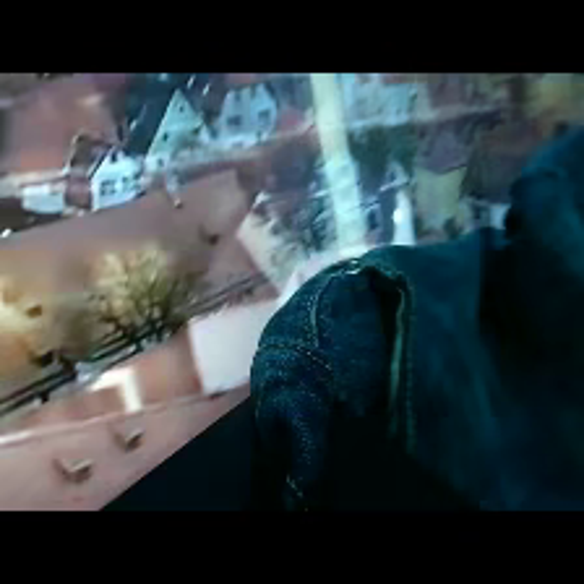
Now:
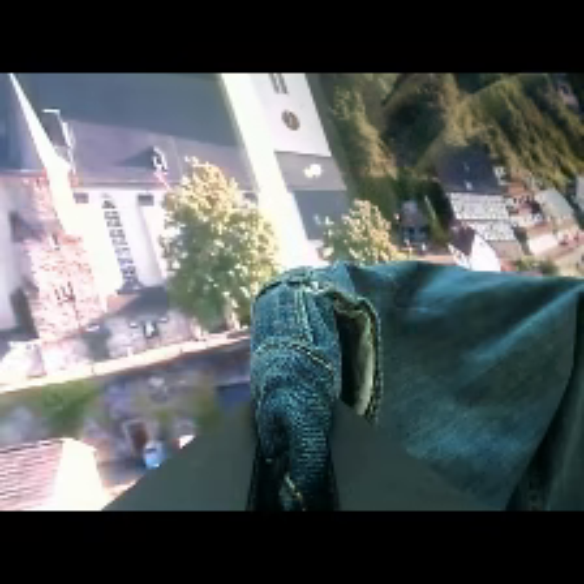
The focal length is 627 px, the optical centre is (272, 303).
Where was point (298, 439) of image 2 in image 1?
moved
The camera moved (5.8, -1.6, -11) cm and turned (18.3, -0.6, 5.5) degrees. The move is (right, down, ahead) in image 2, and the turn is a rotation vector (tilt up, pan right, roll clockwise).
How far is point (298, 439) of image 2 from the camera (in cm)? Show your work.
Match in image 1: it moved, so can't triangulate
Depth by eye ≈ 10.9 cm
